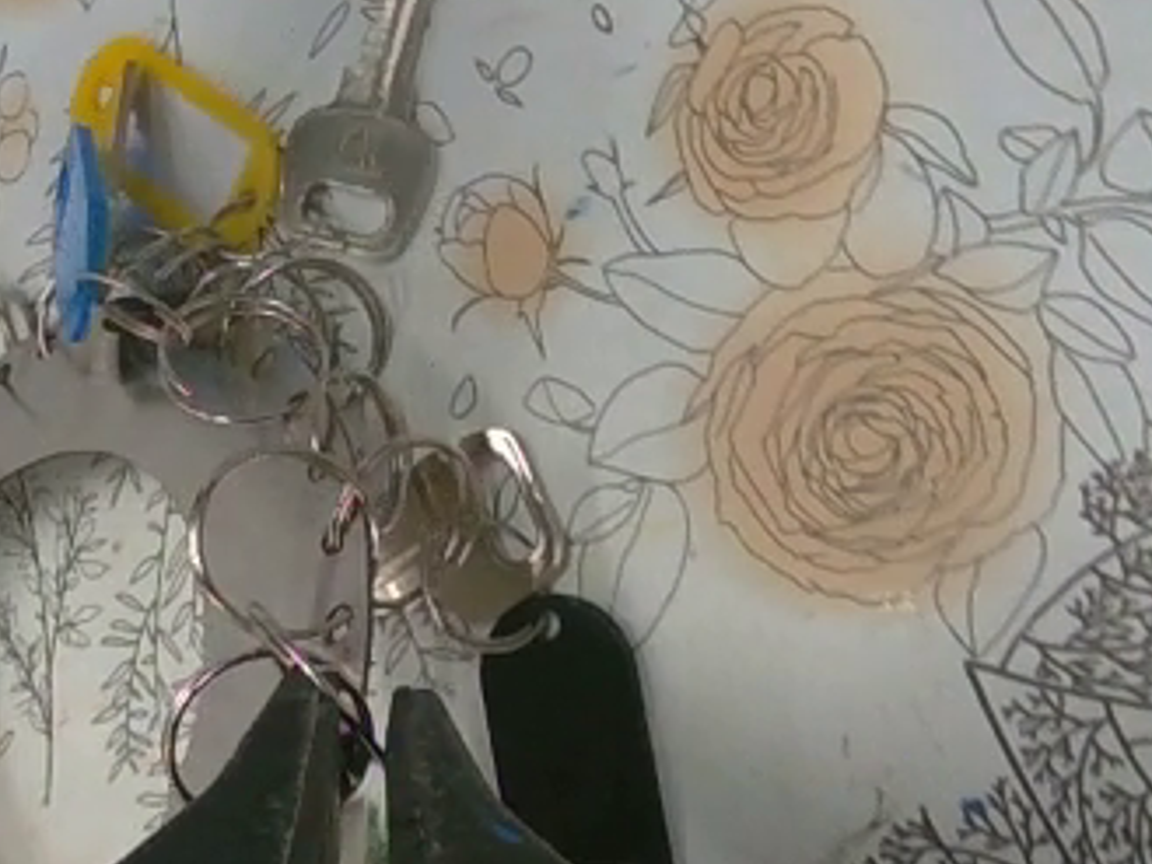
Determine whether the silver key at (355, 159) must move left or right to become horizontally centred in the image.
Answer:
right
Check this for me: is the yellow tag at (120, 82) wider than 4.7 centimetres? Yes or no?
Answer:
no
For the yellow tag at (120, 82) to end up at the silver key, does it shift right or left?
Answer:
right
Across the image, toward the silver key, which way does the blue tag at (82, 201) need to go? Left or right?
Answer:
right
